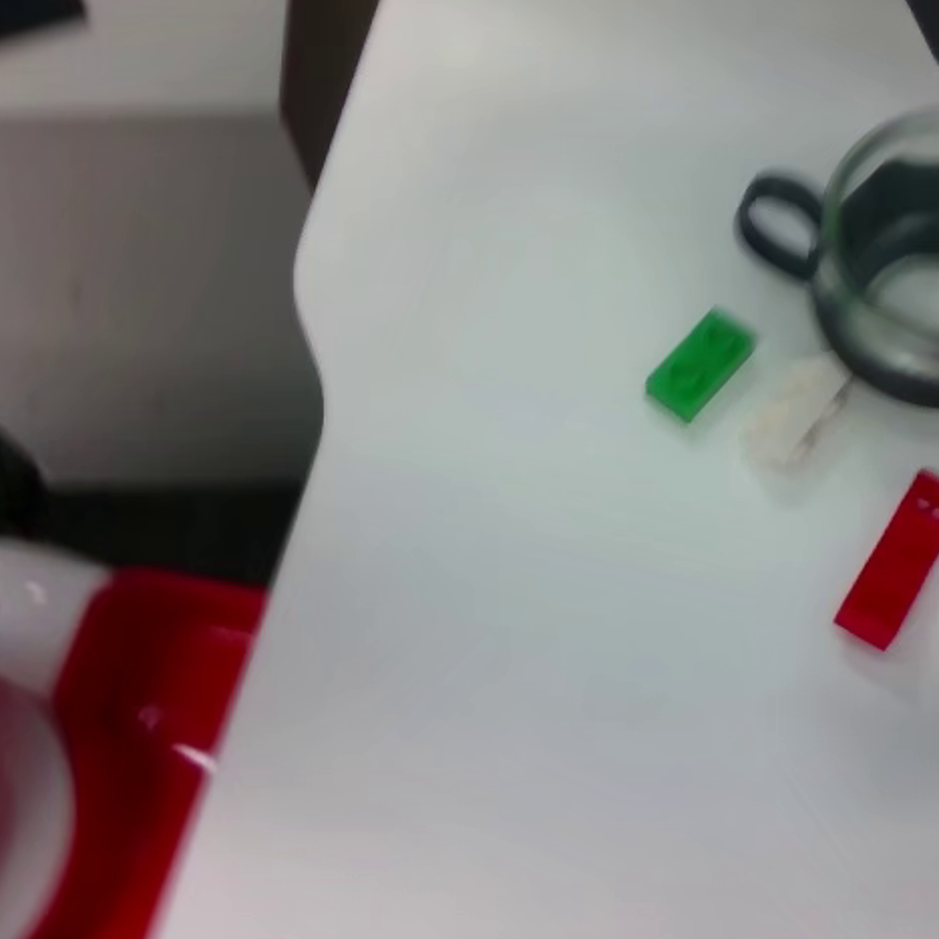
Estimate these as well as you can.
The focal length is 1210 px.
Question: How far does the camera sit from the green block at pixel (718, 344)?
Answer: 356 millimetres

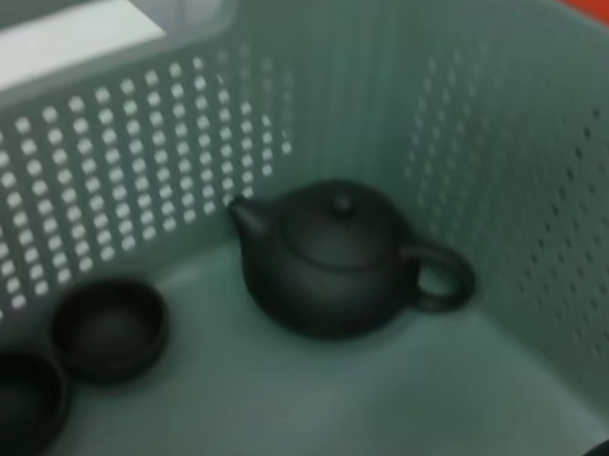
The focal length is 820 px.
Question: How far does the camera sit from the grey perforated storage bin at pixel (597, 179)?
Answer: 305 millimetres

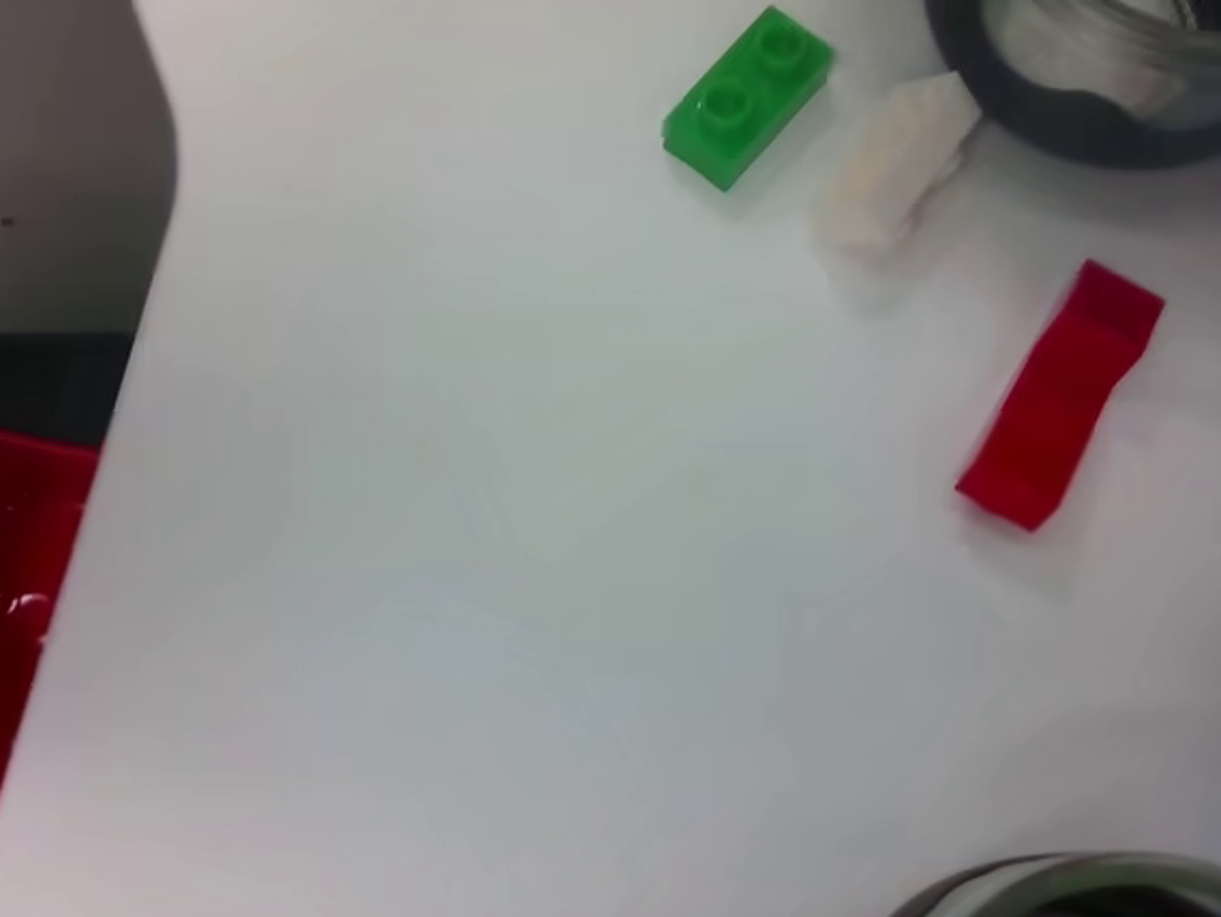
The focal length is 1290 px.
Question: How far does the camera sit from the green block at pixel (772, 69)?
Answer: 244 millimetres

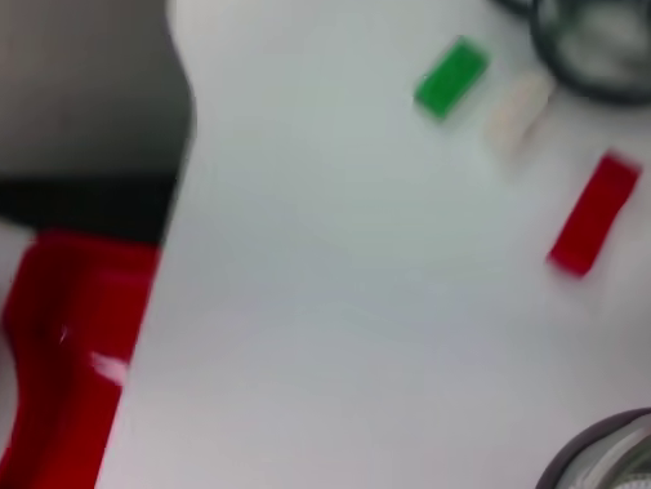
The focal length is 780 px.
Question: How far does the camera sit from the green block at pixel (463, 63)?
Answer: 328 millimetres

